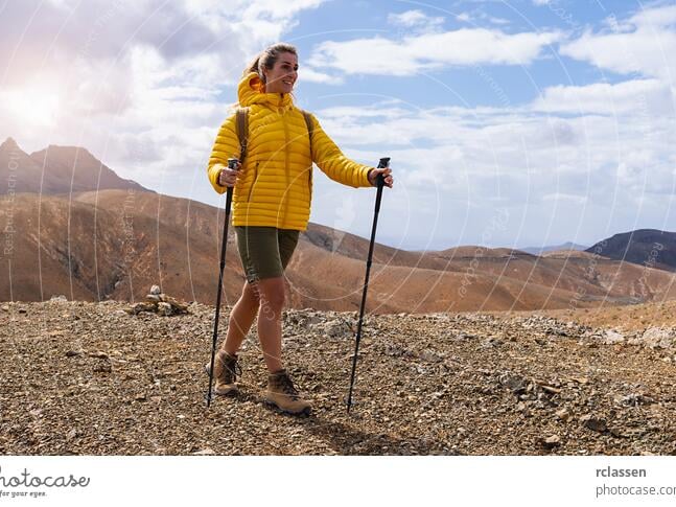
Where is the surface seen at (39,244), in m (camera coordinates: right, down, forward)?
(-20.91, -0.66, 48.55)

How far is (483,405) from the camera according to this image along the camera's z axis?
19.7 feet

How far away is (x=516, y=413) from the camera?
5845mm

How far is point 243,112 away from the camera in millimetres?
5552

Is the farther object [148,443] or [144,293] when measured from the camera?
[144,293]

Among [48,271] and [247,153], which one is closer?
[247,153]

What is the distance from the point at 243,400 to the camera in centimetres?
588

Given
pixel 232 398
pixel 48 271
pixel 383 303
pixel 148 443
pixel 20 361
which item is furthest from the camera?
pixel 383 303

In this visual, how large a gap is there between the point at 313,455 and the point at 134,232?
56.1 metres

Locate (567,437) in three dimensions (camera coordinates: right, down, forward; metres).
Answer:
(1.80, 1.44, 5.41)

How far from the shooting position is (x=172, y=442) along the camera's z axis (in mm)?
4977

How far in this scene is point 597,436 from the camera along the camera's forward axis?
544 cm

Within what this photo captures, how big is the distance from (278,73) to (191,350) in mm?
3605

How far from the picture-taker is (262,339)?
5.61 metres

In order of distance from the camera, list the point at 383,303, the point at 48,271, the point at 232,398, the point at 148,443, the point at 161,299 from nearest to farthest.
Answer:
the point at 148,443 → the point at 232,398 → the point at 161,299 → the point at 48,271 → the point at 383,303

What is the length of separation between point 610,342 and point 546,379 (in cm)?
476

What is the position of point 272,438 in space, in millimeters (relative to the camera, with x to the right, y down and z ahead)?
(-484, 1360, 5089)

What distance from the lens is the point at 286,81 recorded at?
5.51m

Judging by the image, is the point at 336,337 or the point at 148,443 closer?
the point at 148,443

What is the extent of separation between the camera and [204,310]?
10.8 metres

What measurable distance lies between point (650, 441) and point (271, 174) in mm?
3600

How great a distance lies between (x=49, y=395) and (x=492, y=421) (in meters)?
3.75

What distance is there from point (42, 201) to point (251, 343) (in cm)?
5337
